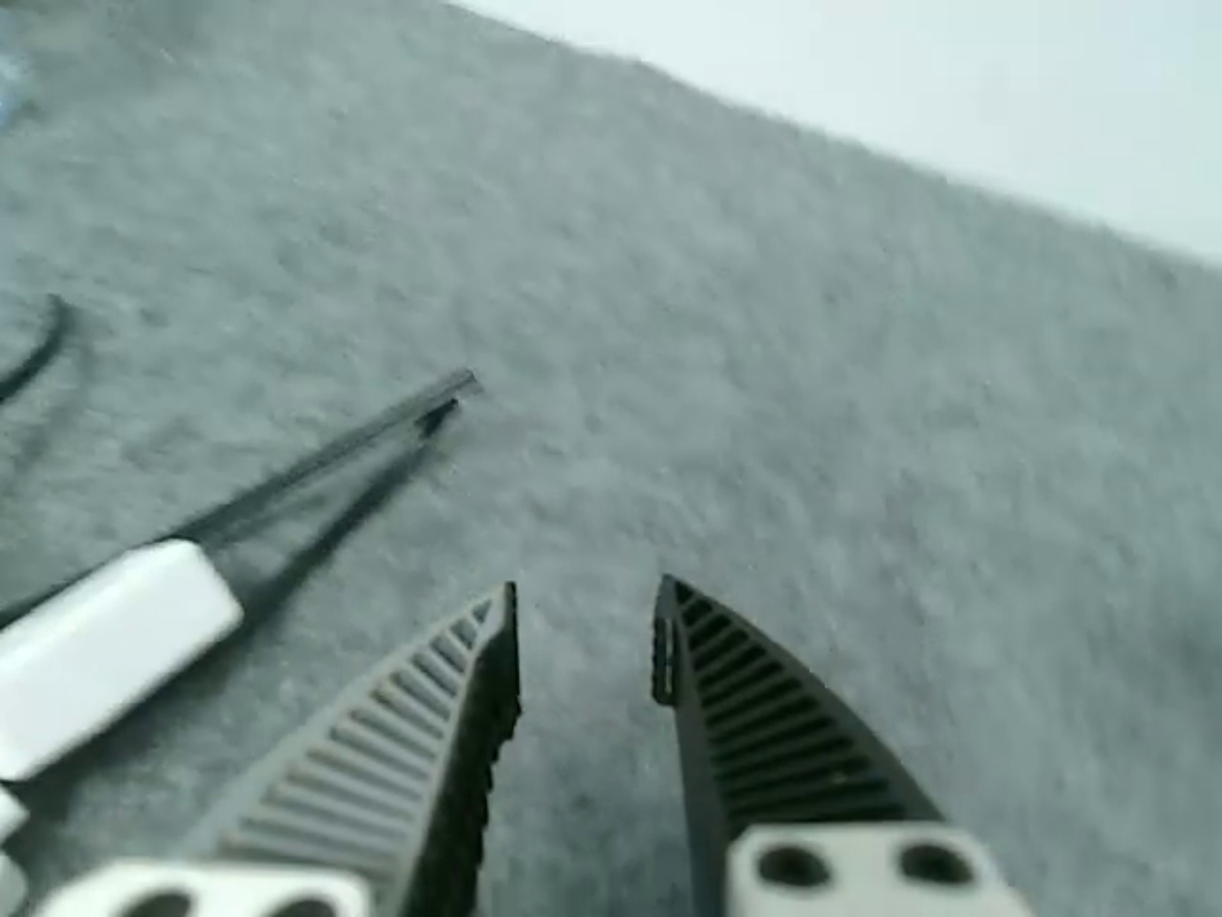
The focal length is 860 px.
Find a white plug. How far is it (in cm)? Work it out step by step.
Position in the image: (121, 631)
Opposite edges: (58, 594), (131, 708)
Apparent span = √((131 - 58)² + (708 - 594)²) = 135 px
Actual span ≈ 2.3 cm
Depth = focal length · actual span / apparent span = 860 · 2.3 / 135 = 14.7 cm
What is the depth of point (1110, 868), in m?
0.186
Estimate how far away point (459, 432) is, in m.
0.208
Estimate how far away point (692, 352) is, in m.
0.247
